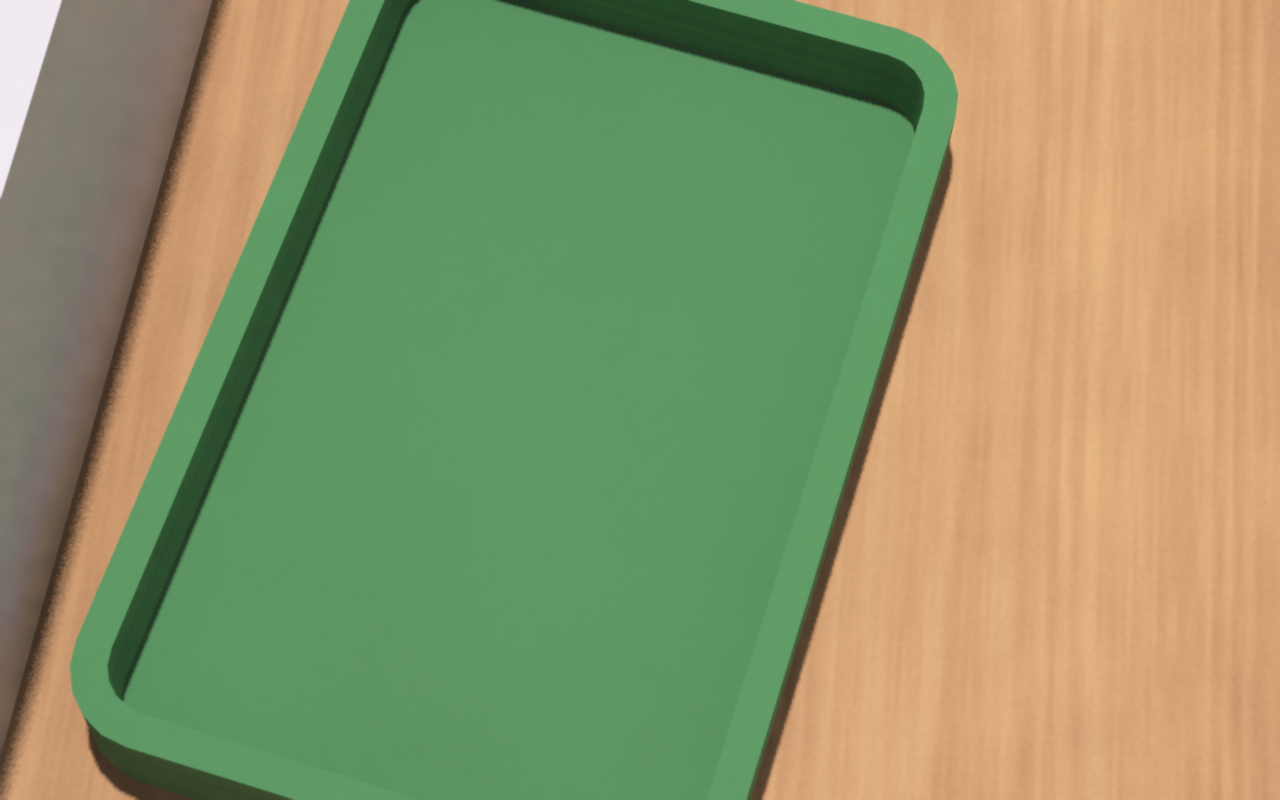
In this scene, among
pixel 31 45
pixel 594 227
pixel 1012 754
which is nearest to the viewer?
pixel 31 45

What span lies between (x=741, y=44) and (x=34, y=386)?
13.3 cm

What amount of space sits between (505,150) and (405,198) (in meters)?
0.019

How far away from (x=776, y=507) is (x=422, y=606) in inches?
2.23

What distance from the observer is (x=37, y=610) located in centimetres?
41.9

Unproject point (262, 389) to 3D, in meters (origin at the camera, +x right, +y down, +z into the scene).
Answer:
(-0.059, -0.002, 0.434)

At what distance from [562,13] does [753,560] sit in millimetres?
104

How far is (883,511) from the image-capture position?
0.431m

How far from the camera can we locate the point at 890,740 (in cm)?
41.5

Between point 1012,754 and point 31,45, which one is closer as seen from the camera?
point 31,45

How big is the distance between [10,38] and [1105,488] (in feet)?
0.591

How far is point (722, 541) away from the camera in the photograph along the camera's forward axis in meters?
0.425

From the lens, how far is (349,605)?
1.374ft

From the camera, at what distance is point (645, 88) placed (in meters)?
0.460

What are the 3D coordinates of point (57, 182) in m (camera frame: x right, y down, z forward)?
(-0.083, -0.031, 0.392)

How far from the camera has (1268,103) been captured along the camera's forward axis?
1.524 feet

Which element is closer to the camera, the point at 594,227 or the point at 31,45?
the point at 31,45

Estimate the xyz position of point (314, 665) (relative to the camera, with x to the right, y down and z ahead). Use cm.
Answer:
(-4.9, 4.0, 41.4)

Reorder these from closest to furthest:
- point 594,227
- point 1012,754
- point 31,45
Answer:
1. point 31,45
2. point 1012,754
3. point 594,227

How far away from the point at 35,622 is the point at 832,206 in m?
0.143

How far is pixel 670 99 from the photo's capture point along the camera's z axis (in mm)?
459

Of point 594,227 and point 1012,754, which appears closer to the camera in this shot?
point 1012,754

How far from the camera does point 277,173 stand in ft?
1.429
